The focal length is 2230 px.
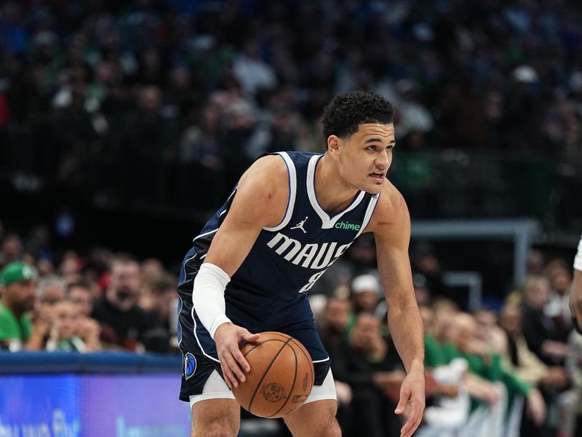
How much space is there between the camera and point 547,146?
3706 centimetres

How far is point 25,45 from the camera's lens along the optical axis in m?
32.0

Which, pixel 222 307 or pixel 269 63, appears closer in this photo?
pixel 222 307

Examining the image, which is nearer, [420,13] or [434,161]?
[434,161]

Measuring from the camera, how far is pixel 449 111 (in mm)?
35094

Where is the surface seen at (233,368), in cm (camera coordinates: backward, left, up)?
(-950, 24, -64)

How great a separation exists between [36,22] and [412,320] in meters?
23.2

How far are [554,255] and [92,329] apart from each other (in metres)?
20.4

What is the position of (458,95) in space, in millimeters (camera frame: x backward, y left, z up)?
(-35219, -2644, 1944)

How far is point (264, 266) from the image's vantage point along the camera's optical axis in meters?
11.0

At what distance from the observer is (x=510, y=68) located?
138ft

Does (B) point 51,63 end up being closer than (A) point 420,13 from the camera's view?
Yes

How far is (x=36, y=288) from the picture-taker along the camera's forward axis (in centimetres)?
1780

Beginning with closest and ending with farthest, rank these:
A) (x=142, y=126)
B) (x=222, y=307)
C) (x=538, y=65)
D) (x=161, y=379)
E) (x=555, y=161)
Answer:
1. (x=222, y=307)
2. (x=161, y=379)
3. (x=142, y=126)
4. (x=555, y=161)
5. (x=538, y=65)

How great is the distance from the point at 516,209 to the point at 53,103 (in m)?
8.88

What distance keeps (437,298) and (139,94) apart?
529 centimetres

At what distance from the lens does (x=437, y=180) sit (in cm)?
3272

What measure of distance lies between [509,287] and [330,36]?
6280 millimetres

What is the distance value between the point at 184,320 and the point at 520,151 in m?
25.7

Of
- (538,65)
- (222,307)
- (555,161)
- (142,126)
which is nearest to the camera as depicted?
(222,307)

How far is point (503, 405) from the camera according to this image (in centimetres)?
2430

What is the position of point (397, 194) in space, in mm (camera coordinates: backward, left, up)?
(-11352, -542, 124)

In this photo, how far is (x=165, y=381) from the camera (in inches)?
692
